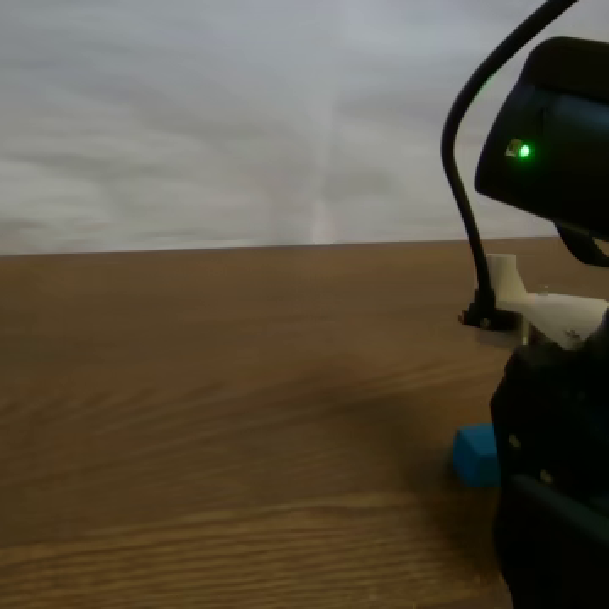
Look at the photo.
> Depth estimate for the blue cube seen at (474, 455), please. No need to be exact.
approximately 0.34 meters
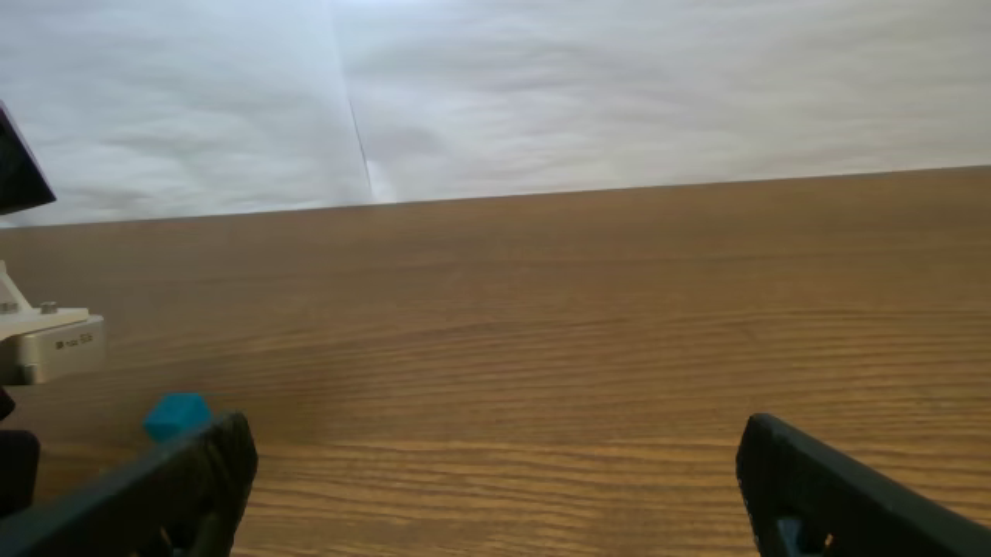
> Depth estimate for the blue cube, please. No need to be exact.
approximately 0.33 meters
